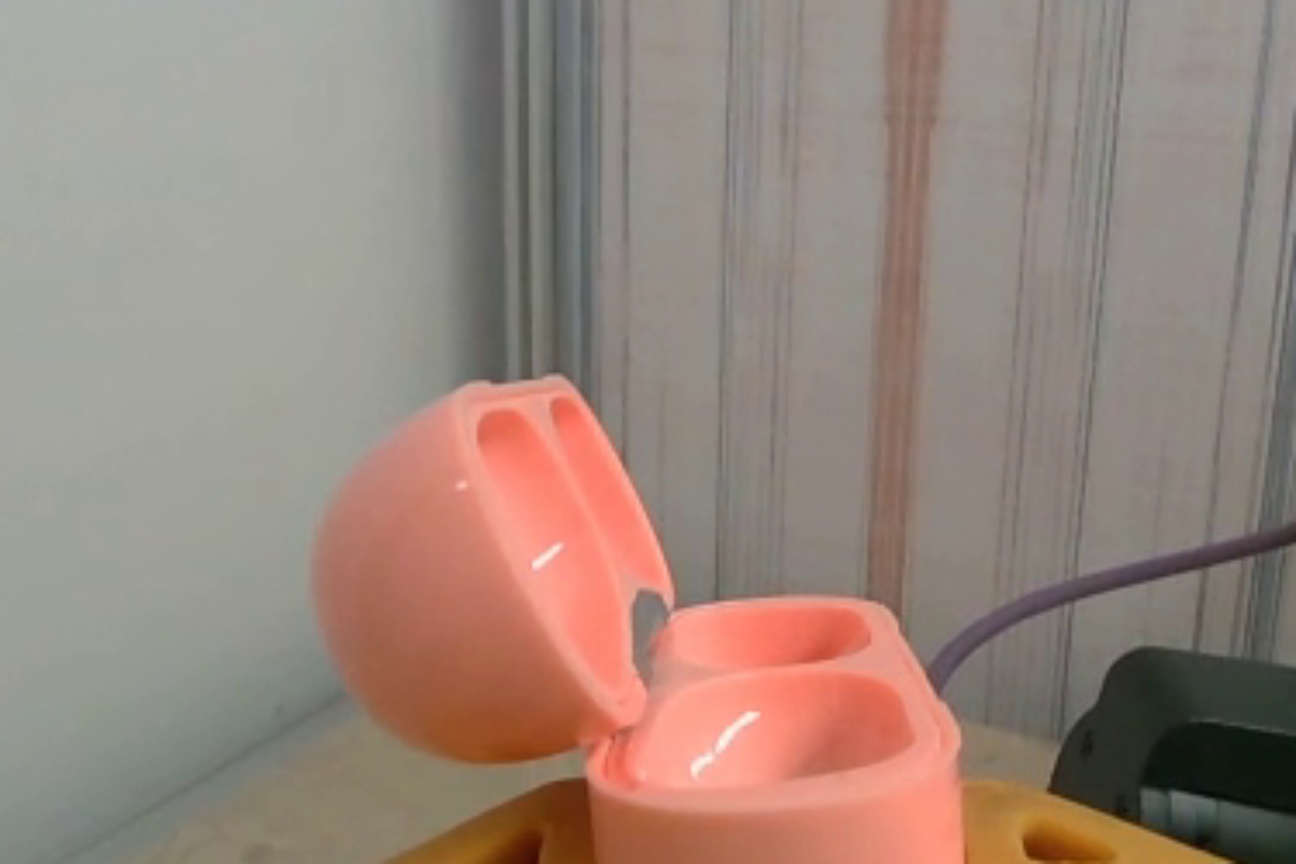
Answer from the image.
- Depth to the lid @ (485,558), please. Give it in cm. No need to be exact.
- 7 centimeters
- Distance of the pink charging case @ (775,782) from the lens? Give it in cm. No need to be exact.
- 7 centimeters
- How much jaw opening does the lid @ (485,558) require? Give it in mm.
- 20 millimeters
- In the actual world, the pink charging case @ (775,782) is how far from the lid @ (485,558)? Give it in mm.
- 19 millimeters
